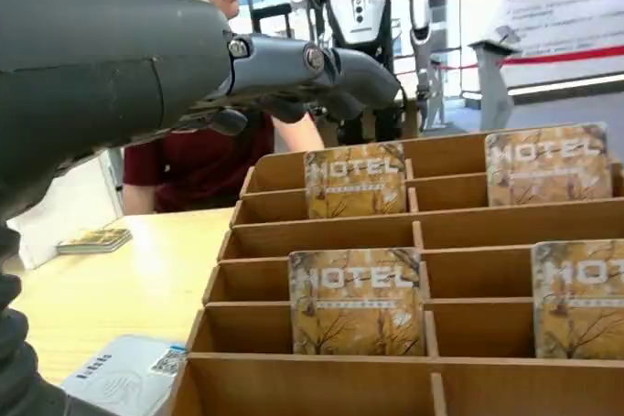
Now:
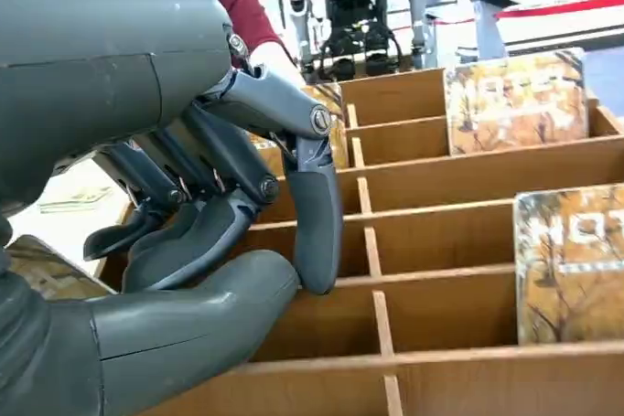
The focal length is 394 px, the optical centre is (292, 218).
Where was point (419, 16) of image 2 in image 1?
[424, 64]
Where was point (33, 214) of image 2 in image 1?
[52, 255]
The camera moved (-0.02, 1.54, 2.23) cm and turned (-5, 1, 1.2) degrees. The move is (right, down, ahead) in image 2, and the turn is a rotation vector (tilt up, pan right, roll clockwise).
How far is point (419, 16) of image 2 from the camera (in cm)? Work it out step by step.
Match in image 1: (424, 64)
Lens distortion: small
Without the rotation = (424, 64) rotated by (5, -1, -1.2) degrees = (418, 21)
Disparity in y = 21 − 16 = 5 px, too small to triangulate
Depth by eye ≈ 154.8 cm
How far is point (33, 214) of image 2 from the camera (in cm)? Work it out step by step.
Match in image 1: (52, 255)
Lens distortion: small
Without the rotation = (52, 255) rotated by (5, -1, -1.2) degrees = (44, 226)
Disparity in y = 226 − 214 = 12 px
Pixels from centre = 226 − 218 = 8 px
Depth = (focal length × move down − pixels from centre × move ahead) / disparity = (394 × 1.54 − 8 × 2.23) / 12 = (606.76 − 17.84) / 12 = 588.92 / 12 = 49.1 cm
